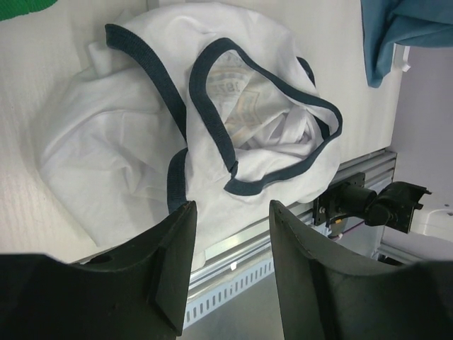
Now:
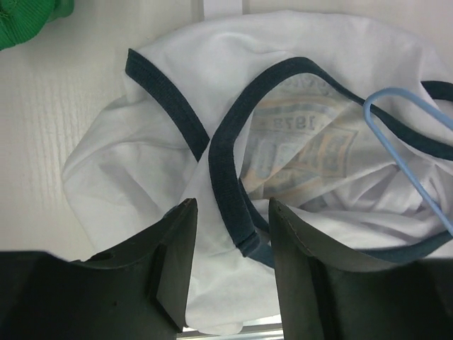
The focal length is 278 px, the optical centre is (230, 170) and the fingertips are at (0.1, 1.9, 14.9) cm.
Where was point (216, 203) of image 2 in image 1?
[213, 142]
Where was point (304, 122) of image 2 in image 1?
[232, 86]
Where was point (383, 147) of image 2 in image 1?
[275, 102]
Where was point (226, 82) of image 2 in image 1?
[185, 55]
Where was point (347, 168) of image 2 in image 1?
[260, 118]
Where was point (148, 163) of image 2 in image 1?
[133, 127]
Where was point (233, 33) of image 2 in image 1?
[186, 17]
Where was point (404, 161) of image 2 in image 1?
[289, 109]
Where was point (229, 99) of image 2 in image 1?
[187, 69]
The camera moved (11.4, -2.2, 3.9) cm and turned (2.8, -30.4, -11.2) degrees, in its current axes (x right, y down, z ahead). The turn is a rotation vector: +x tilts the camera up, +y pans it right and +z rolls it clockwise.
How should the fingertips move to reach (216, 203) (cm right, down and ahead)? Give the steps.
Same point in image 1: (213, 142)
Lens distortion: small
Corrected for the turn = (213, 142) rotated by (-2.8, 30.4, 11.2) degrees = (375, 166)
Shift in x = 375 - 216 = 159 px
Pixels from centre = 375 - 230 = 145 px
Depth = (focal length · move right - pixels from centre · move ahead) / shift = (278 · 11.4 - 145 · 3.9) / 159 = (3169.2 - 565.5) / 159 = 2603.7 / 159 = 16.4 cm
Right of the camera = (x - centre x) · depth / focal length = (216 - 230) · 16.4 / 278 = -0.8 cm
Down from the camera = (y - centre y) · depth / focal length = (203 - 170) · 16.4 / 278 = 1.9 cm
From the fingertips = (right, down, depth) - fingertips = (-0.8, 1.9, 16.4) - (0.1, 1.9, 14.9) = (-0.9, 0.0, 1.5) cm
Between the fingers? maybe
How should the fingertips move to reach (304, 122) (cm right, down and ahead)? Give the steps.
Same point in image 1: (232, 86)
Lens distortion: small
Corrected for the turn = (232, 86) rotated by (-2.8, 30.4, 11.2) degrees = (413, 106)
Shift in x = 413 - 304 = 109 px
Pixels from centre = 413 - 230 = 183 px
Depth = (focal length · move right - pixels from centre · move ahead) / shift = (278 · 11.4 - 183 · 3.9) / 109 = (3169.2 - 713.7) / 109 = 2455.5 / 109 = 22.5 cm
Right of the camera = (x - centre x) · depth / focal length = (304 - 230) · 22.5 / 278 = 6.0 cm
Down from the camera = (y - centre y) · depth / focal length = (122 - 170) · 22.5 / 278 = -3.9 cm
From the fingertips = (right, down, depth) - fingertips = (6.0, -3.9, 22.5) - (0.1, 1.9, 14.9) = (5.9, -5.8, 7.6) cm
Between the fingers? no
